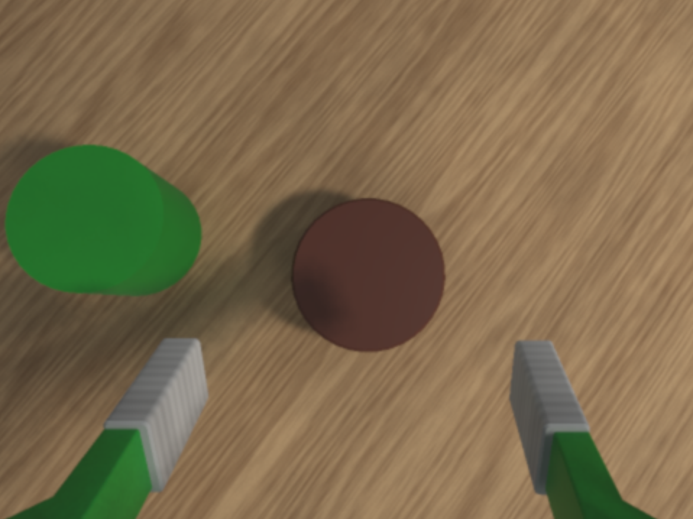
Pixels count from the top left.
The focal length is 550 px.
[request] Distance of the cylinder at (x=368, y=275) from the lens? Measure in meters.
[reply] 0.201 meters
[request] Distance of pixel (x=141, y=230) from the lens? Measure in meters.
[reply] 0.182 meters
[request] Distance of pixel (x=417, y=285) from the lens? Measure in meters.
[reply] 0.200 meters
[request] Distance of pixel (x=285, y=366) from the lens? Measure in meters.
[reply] 0.224 meters
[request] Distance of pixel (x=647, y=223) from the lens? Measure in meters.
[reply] 0.228 meters
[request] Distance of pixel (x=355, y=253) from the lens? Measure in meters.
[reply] 0.202 meters
